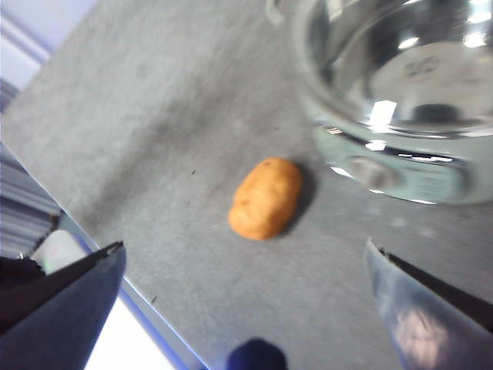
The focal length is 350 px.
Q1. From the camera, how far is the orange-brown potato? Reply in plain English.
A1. The depth is 33.9 cm.

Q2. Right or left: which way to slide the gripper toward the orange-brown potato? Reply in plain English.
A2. Looks like right.

